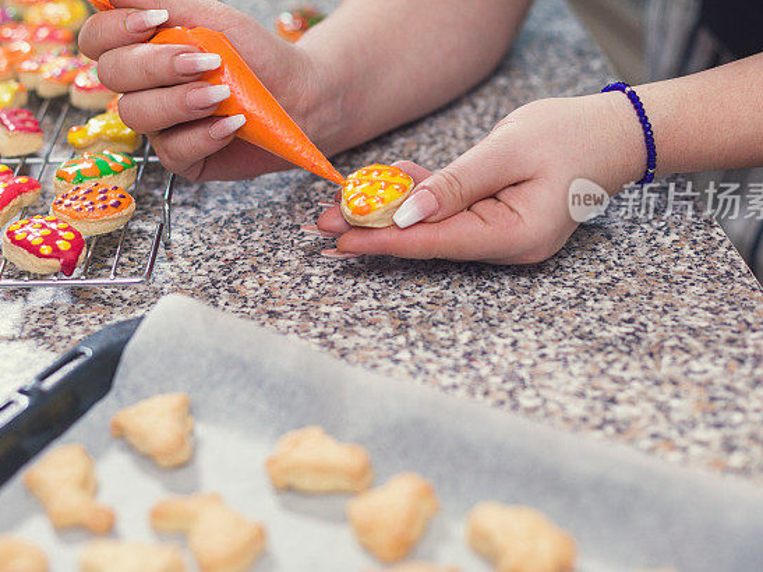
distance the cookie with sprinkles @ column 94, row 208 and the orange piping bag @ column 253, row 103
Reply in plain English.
Close to 10.9 cm.
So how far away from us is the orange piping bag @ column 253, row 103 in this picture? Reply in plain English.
Around 83.4 cm.
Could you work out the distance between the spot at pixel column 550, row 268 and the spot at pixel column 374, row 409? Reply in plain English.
About 16.3 cm apart.
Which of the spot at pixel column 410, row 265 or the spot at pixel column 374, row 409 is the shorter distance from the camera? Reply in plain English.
The spot at pixel column 374, row 409 is nearer.
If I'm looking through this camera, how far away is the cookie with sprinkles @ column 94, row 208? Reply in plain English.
Looks like 83.2 cm.
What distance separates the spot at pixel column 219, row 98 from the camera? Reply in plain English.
81.9 cm or so.
